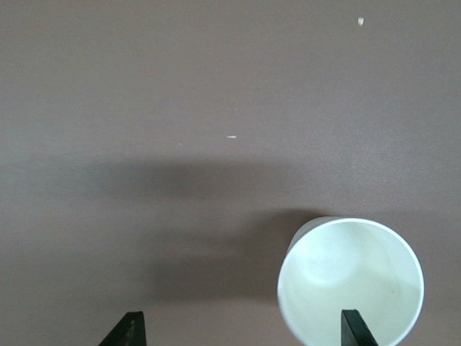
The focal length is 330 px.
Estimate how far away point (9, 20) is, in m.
0.249
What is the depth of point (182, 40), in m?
0.246
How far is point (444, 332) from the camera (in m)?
0.254
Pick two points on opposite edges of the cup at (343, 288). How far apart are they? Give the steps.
Actual size ≈ 7.8 cm
Edge pixels: (277, 288), (423, 288)
Size in pixels = 423 - 277 = 146 px
